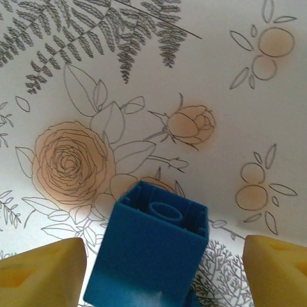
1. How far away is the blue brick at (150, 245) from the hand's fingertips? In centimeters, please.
around 1.7 cm
